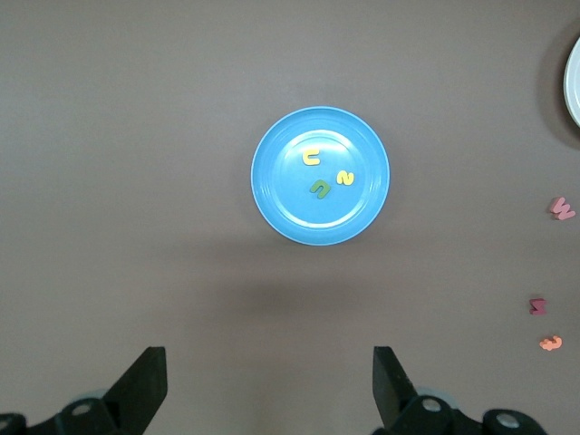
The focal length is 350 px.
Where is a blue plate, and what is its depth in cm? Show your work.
Location: (321, 174)
Edges: (251, 175), (389, 175)
Apparent size = 389 - 251 = 138 px
True size ~ 19.7 cm
Depth = focal length * true size / apparent size = 350 * 19.7 / 138 = 50.0 cm
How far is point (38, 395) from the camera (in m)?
0.581
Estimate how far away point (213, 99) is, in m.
0.507
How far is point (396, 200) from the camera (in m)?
0.531
